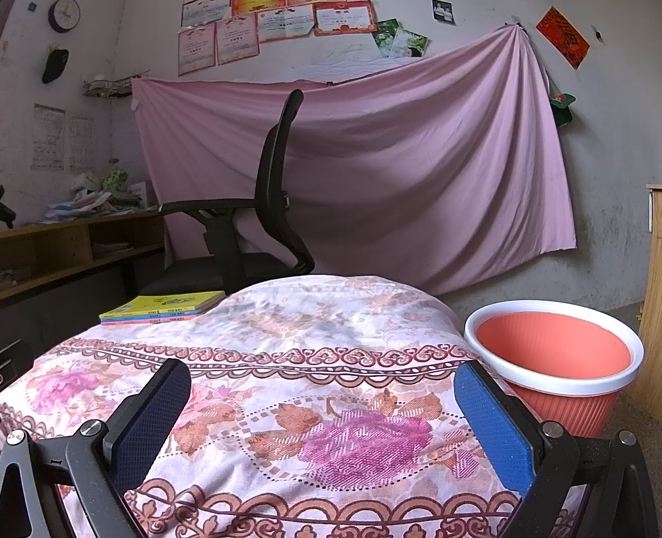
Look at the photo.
1. Report the depth value at the surface at (182, 90).
(A) 181.4 centimeters (B) 109.5 centimeters
B
2. Would you say the surface at (112, 320) sits under 100 centimeters away from the camera?
(A) No (B) Yes
B
3. Quick sanity check: the surface at (581, 286) more than 50 centimeters out from the camera?
(A) No (B) Yes
B
4. How far away from the viewer does the surface at (212, 298) sit?
(A) 81.6 centimeters (B) 132.2 centimeters (C) 50.4 centimeters (D) 31.1 centimeters
C
5. How far from the surface at (112, 320) is the surface at (581, 286)?
(A) 192.2 centimeters (B) 69.4 centimeters (C) 136.9 centimeters (D) 97.5 centimeters
A
